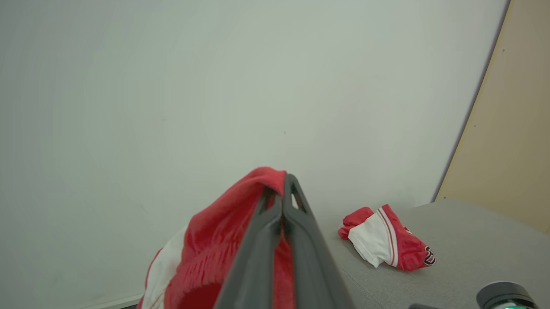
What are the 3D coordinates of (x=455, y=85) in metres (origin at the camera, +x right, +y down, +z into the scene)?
(1.025, -0.395, 1.210)

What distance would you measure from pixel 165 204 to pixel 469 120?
163.7cm

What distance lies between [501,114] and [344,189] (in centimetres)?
98.6

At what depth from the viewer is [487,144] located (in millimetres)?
1170

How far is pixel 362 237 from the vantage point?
0.575m

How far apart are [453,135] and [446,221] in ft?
2.964

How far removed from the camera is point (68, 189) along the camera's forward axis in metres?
0.481

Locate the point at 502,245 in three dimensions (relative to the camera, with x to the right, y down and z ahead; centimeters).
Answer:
(73.8, 29.4, 64.8)

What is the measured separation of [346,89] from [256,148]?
16.23 inches

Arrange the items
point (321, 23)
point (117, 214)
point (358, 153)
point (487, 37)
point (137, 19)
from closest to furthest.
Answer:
point (137, 19) < point (117, 214) < point (321, 23) < point (358, 153) < point (487, 37)

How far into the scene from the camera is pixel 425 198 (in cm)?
150.6

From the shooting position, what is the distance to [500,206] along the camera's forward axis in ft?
3.607

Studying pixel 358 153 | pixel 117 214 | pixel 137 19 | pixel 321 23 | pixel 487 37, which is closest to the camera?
pixel 137 19

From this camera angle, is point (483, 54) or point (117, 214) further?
point (483, 54)

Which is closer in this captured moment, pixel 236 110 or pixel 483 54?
pixel 236 110

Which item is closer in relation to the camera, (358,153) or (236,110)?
(236,110)

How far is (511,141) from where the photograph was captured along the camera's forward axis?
108.0 cm

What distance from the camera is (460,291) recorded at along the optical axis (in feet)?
1.509

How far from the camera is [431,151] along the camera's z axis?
51.76 inches

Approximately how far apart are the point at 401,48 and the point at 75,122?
1110mm

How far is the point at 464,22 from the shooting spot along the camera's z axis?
1061 mm

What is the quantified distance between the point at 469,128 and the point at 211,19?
1.498 metres

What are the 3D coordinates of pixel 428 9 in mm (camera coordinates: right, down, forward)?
(646, -614, 903)
